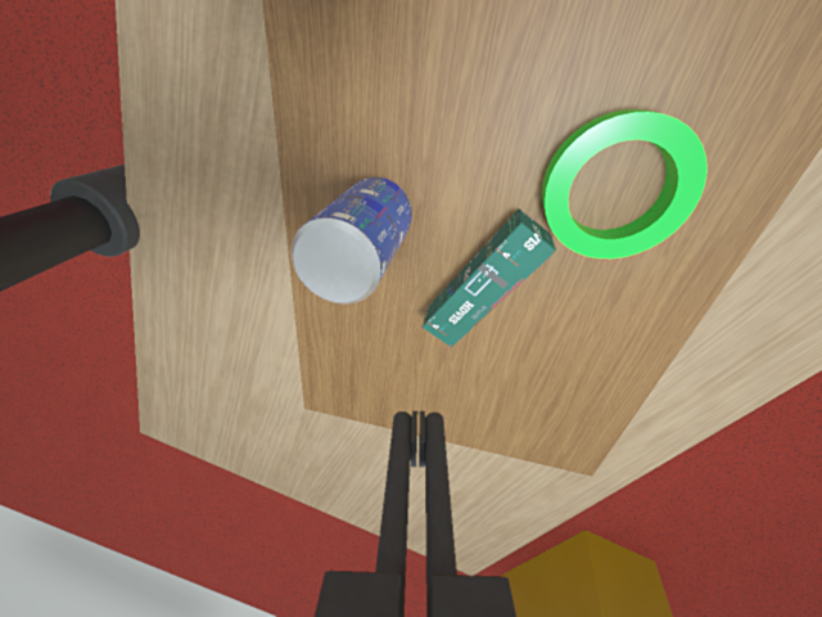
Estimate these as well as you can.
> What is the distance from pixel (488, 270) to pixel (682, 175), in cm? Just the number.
16
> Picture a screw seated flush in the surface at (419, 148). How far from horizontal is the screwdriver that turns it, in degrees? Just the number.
90
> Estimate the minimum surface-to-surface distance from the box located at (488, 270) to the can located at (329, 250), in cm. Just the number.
7
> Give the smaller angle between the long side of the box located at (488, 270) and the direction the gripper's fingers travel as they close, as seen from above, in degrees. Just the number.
56
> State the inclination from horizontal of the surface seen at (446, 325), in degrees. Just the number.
0
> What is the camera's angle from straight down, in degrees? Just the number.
35
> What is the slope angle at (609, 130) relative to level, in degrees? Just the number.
0
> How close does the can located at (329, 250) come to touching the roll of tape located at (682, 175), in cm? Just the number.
12
